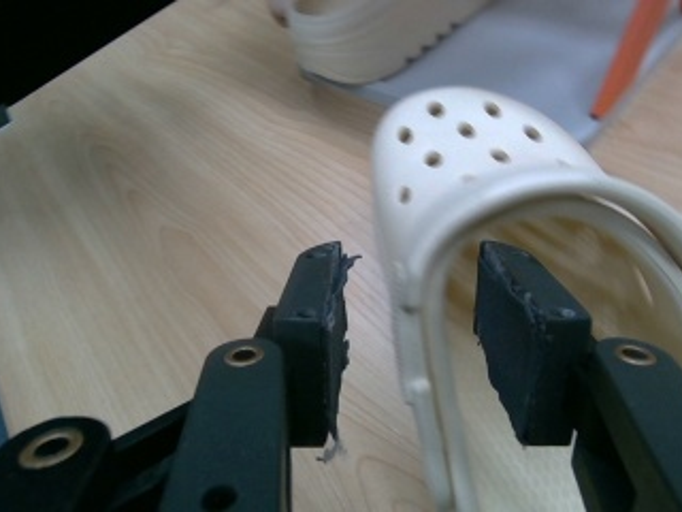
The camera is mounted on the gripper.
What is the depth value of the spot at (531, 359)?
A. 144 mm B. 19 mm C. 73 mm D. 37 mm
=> C
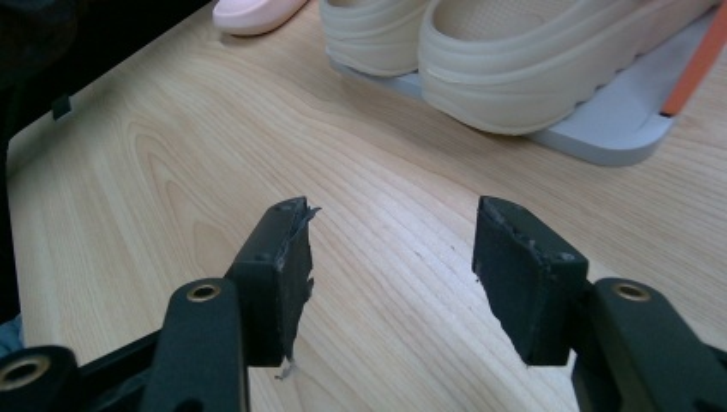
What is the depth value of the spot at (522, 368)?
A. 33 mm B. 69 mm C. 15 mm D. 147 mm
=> D
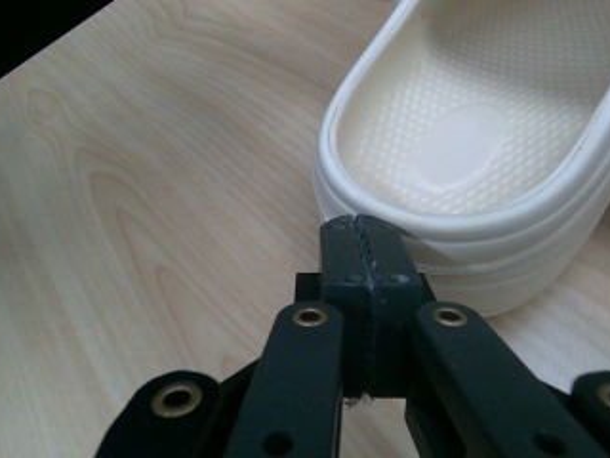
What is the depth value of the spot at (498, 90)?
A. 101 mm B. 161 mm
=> B
